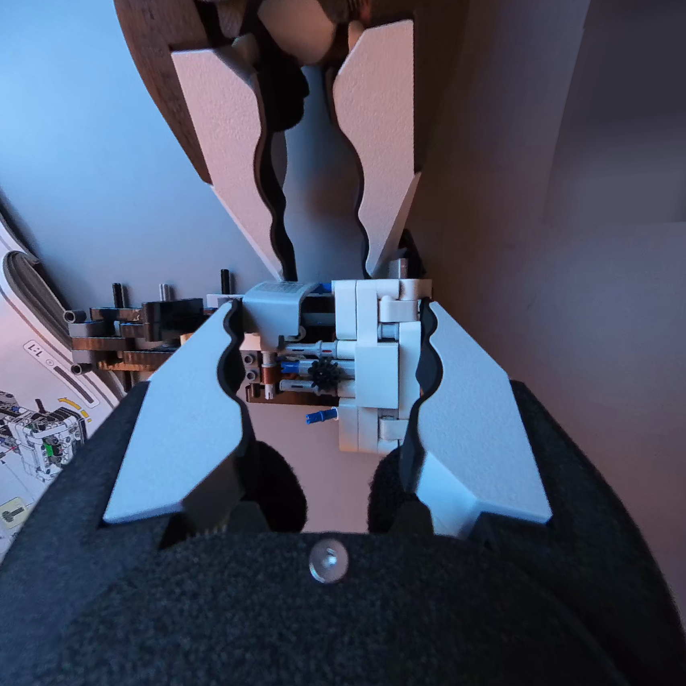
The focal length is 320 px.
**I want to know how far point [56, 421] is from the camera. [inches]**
8.6in.

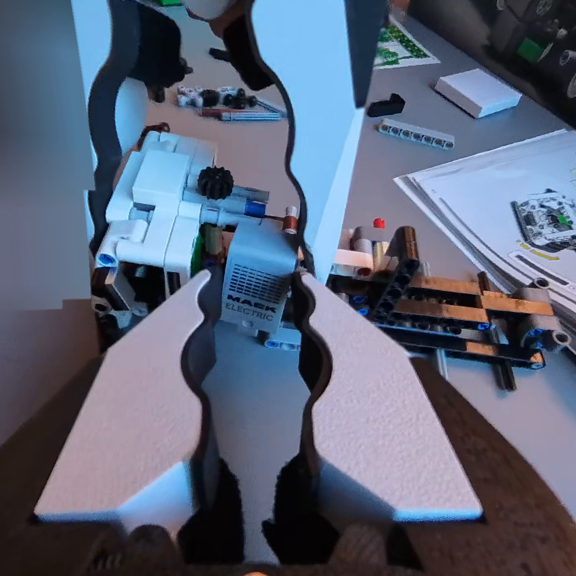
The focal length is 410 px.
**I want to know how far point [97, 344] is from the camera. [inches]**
7.1in.

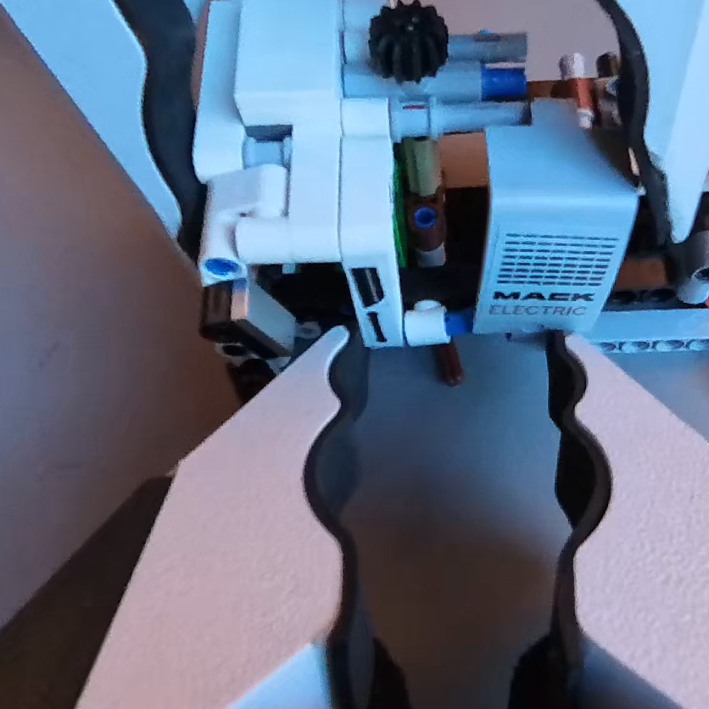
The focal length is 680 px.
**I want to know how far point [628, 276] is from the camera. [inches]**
5.7in.

